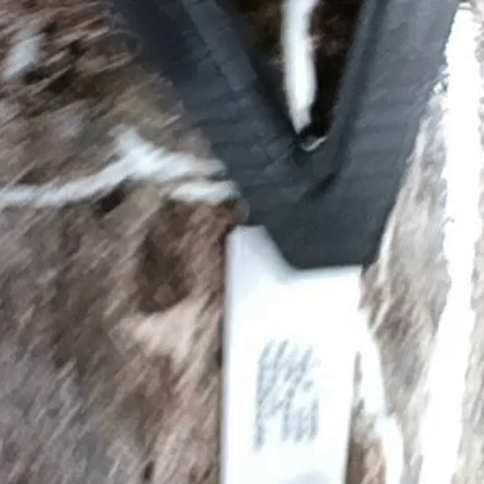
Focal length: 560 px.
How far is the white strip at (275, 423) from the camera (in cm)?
13.2
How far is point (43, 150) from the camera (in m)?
0.129
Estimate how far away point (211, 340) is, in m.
0.127
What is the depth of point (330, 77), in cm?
12.7
